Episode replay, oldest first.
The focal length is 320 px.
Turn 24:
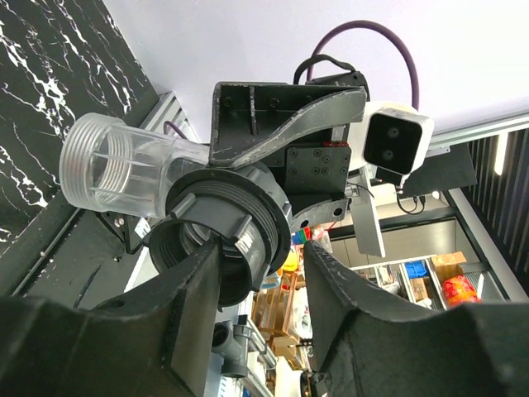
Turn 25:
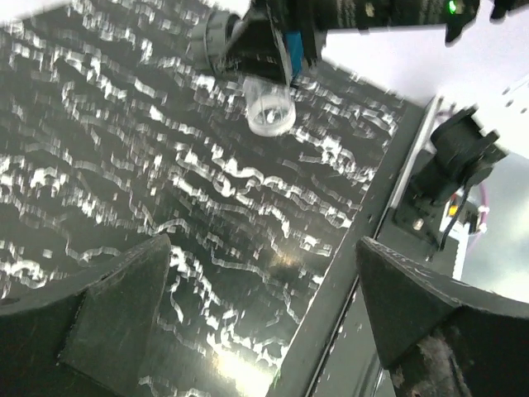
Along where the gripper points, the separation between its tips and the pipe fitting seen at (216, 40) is 0.222 m.
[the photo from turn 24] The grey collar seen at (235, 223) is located 0.019 m from the end effector's fingertips.
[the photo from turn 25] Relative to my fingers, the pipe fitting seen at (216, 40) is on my left.
